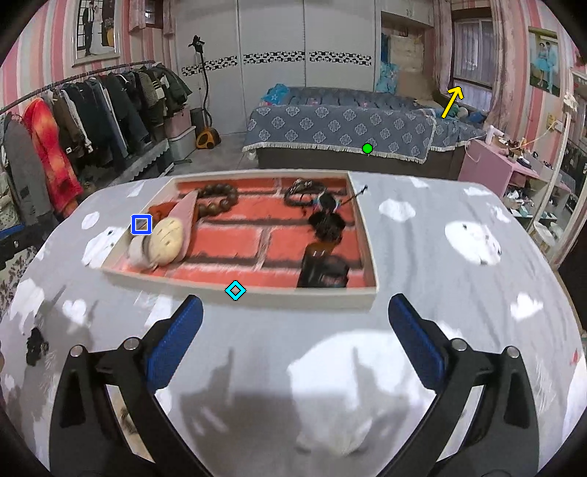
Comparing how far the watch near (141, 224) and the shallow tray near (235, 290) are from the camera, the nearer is the shallow tray.
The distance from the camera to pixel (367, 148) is 4.6 ft.
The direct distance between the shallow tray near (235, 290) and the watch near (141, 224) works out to 0.6 ft.
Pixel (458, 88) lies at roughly 6.8 ft from the camera.
